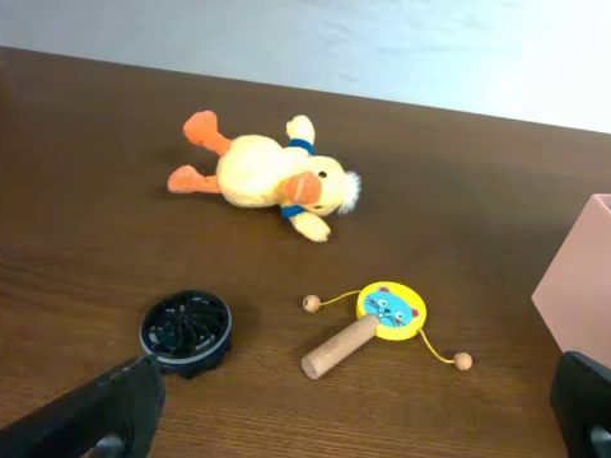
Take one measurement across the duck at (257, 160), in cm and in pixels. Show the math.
Actual size: about 15.4 cm
Endpoints: (185, 135), (358, 195)
Size in pixels = sqrt((358 - 185)^2 + (195 - 135)^2) = 183 px
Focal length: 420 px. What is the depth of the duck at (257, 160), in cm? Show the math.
Distance from the camera = focal length * actual size / size in pixels = 420 * 15.4 / 183 = 35.3 cm
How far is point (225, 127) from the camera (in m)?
0.479
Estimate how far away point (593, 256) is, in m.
0.256
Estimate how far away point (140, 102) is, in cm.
50.4
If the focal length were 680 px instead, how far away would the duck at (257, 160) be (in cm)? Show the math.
Distance from the camera = focal length * actual size / size in pixels = 680 * 15.4 / 183 = 57.2 cm
